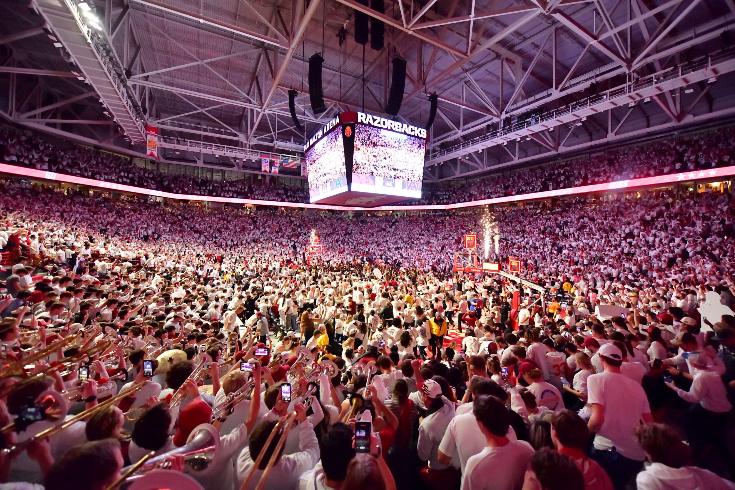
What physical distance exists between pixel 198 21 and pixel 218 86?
5.71 meters

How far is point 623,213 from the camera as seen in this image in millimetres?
17375

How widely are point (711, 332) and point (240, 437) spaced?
6765 millimetres

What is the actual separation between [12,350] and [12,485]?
9.02ft

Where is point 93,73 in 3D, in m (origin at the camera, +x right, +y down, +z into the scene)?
(-8.28, -5.18, 9.66)

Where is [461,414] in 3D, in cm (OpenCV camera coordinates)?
(70, 126, 237)

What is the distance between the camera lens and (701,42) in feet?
38.3

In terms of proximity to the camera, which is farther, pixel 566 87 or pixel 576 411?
pixel 566 87

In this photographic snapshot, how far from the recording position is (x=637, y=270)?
13.9 metres

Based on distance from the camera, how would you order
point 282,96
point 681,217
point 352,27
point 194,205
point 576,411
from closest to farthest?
point 576,411
point 352,27
point 681,217
point 282,96
point 194,205

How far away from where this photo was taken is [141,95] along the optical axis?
1656 centimetres

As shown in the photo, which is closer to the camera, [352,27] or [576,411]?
[576,411]

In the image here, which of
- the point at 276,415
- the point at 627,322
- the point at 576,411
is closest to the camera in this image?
the point at 276,415

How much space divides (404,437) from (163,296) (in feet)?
26.5

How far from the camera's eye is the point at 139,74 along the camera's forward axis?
11375 mm

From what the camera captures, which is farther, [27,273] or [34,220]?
[34,220]

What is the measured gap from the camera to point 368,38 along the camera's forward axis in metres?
11.9

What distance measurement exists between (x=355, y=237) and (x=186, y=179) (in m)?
15.8

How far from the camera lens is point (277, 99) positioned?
1889 centimetres

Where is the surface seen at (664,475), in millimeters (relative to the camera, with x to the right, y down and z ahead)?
(1552, 1206, 1670)

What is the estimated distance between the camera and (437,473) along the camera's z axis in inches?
99.7

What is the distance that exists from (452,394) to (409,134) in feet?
37.0

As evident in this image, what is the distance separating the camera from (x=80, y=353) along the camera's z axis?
3496 millimetres
